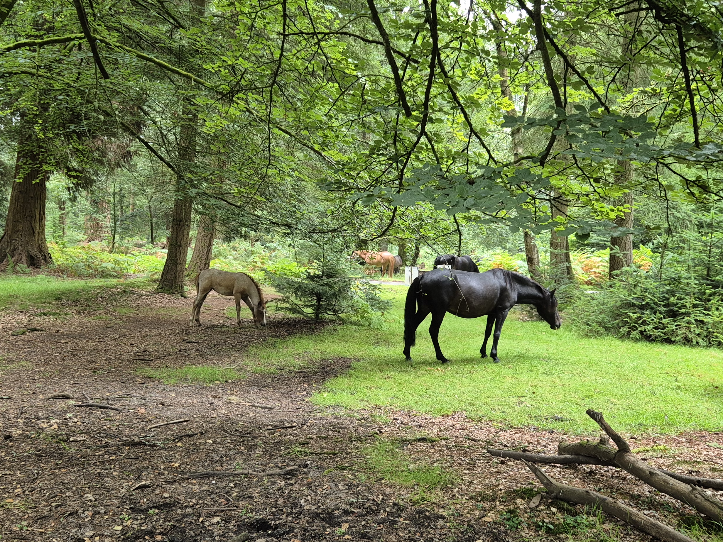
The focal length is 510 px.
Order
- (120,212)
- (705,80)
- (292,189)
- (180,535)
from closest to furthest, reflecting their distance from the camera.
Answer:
(180,535)
(705,80)
(292,189)
(120,212)

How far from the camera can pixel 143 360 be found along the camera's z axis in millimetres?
7183

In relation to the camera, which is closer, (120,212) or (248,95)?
(248,95)

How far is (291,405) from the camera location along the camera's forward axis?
17.6 ft

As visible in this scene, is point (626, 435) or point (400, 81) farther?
point (626, 435)

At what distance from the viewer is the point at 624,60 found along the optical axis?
3.28m

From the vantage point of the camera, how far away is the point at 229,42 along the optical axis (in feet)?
22.1

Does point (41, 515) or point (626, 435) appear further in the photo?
point (626, 435)

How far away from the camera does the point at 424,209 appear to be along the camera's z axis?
6.28m

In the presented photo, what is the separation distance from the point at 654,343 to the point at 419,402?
22.1ft

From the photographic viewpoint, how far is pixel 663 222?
453 inches

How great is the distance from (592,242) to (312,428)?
2.67m

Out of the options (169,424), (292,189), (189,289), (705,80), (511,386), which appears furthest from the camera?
(189,289)

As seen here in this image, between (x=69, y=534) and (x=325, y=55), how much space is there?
389 cm

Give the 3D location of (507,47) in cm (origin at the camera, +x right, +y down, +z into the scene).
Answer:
(116, -181, 417)

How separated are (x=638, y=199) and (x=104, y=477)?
6337 mm

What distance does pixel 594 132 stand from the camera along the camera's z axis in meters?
2.71

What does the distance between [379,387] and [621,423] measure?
2.66 meters

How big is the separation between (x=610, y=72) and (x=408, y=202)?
194 cm

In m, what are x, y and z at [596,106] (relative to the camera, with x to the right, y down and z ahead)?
(1.40, -0.99, 3.13)

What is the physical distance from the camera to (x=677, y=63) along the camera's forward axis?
3.35m

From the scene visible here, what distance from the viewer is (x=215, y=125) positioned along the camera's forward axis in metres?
6.43

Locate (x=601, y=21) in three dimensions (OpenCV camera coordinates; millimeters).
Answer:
(2015, -2110, 4402)
